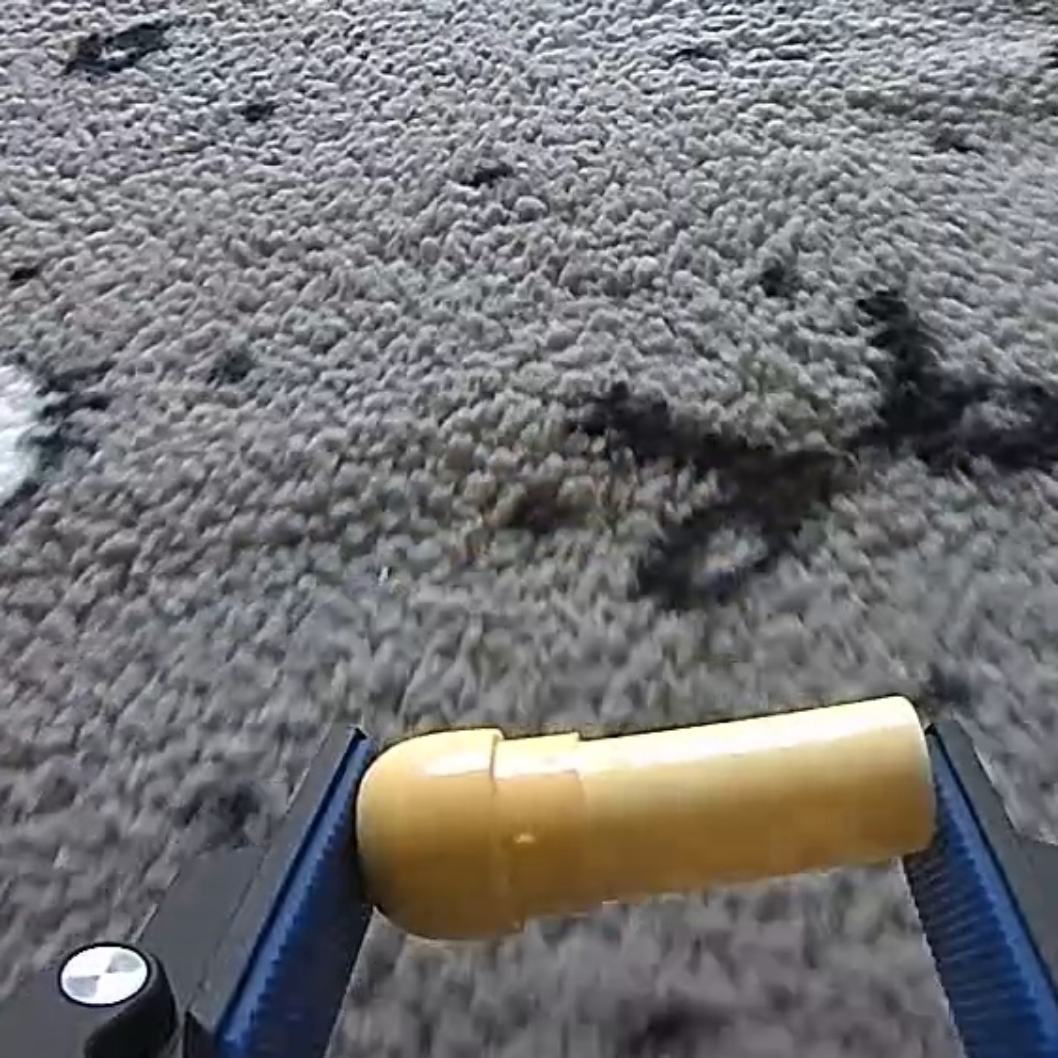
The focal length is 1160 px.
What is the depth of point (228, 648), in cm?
16.2
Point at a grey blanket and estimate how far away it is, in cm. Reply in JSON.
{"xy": [650, 191], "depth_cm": 22.6}
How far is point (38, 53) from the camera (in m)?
0.271
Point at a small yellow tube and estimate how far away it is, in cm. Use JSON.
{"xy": [650, 812], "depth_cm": 10.2}
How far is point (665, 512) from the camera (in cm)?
17.8
